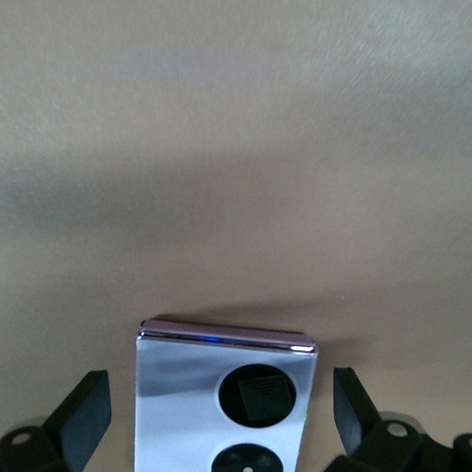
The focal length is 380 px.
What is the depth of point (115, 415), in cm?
17.5
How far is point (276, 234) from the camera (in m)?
0.150
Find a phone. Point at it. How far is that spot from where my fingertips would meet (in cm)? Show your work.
Where the fingertips would meet: at (222, 376), depth ≈ 16.4 cm
Phone: at (223, 390), depth ≈ 15.2 cm
Forward = object depth − fingertip depth = 15.2 − 16.4 = -1.2 cm
Right of the fingertips ≈ 0.1 cm
Down from the fingertips ≈ 0.2 cm
Total distance = √(forward² + right² + down²) = √((-1.2)² + 0.1² + 0.2²) = 1.2 cm
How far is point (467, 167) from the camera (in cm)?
14.2
